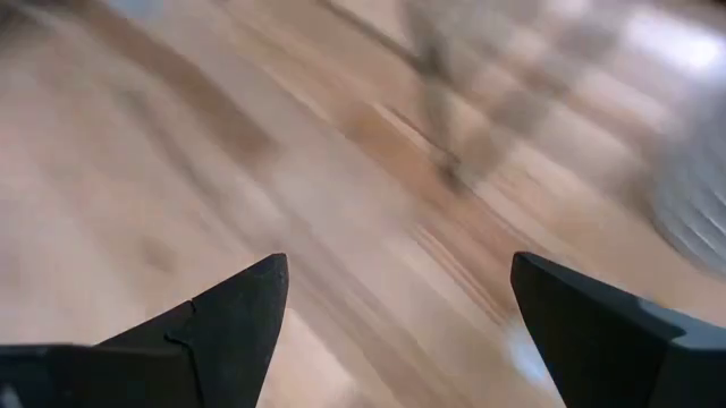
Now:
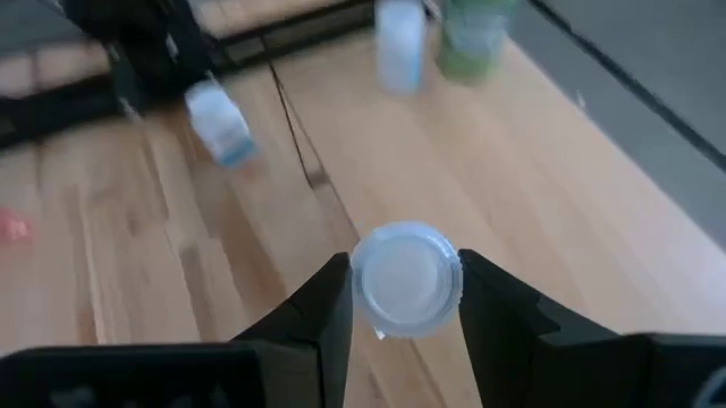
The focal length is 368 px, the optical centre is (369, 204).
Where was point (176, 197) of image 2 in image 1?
[95, 54]
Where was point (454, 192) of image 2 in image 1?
out of view
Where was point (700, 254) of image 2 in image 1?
out of view
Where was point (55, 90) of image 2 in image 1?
out of view
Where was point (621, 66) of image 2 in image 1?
out of view
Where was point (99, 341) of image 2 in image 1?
[75, 170]
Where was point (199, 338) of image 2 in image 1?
[148, 134]
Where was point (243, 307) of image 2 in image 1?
[175, 99]
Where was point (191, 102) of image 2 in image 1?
out of view
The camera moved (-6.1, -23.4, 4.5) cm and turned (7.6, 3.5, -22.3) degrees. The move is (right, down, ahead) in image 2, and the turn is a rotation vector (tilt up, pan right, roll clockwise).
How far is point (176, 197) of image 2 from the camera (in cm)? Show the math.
Same point in image 1: (95, 54)
Lens distortion: small
With the camera's turn undone = (95, 54) rotated by (-7.6, -3.5, 22.3) degrees = (146, 9)
Parallax in y = 9 - 197 = -188 px
Pixels from centre = 9 - 204 = -195 px
Depth = (focal length × move down - pixels from centre × move ahead) / parallax = (368 × (-23.4) - (-195) × 4.5) / (-188) = (-8611.2 - (-877.5)) / (-188) = -7733.7 / (-188) = 41.1 cm
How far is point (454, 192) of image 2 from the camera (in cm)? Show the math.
Same point in image 1: out of view, so can't triangulate
Estimated depth ≈ 23.9 cm
